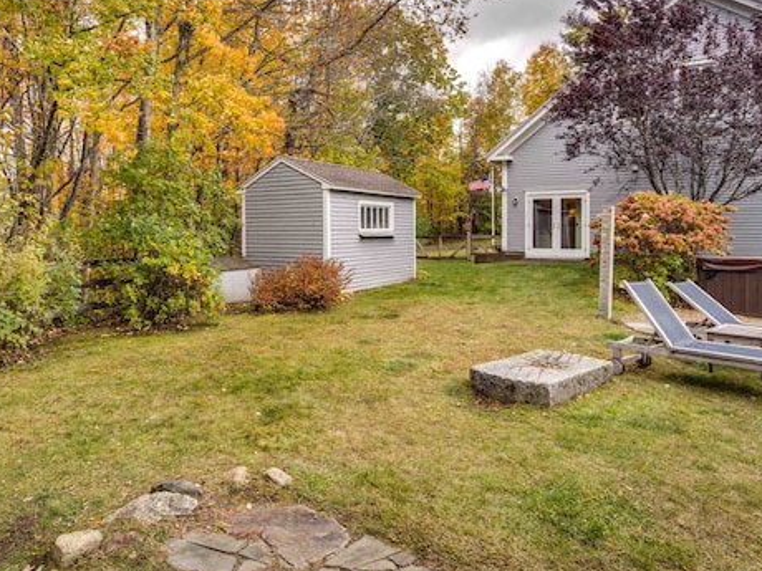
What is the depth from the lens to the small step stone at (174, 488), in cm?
331.3
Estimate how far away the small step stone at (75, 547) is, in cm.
264.6
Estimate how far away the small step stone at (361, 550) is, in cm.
263.5
